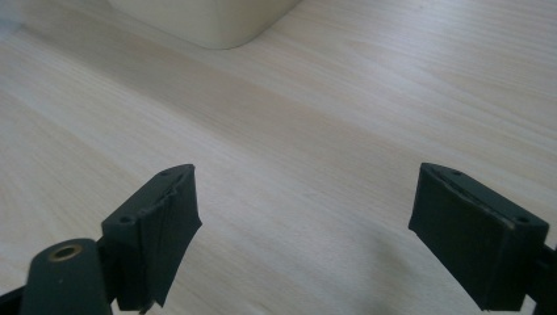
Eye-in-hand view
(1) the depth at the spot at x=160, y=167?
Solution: 14.1 centimetres
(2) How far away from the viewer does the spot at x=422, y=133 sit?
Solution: 14.8 centimetres
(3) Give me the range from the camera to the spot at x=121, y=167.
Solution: 14.1 centimetres
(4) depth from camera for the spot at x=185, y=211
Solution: 8.2 centimetres
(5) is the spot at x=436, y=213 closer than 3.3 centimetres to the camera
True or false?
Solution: false
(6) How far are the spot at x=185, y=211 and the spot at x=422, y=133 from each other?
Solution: 12.4 centimetres
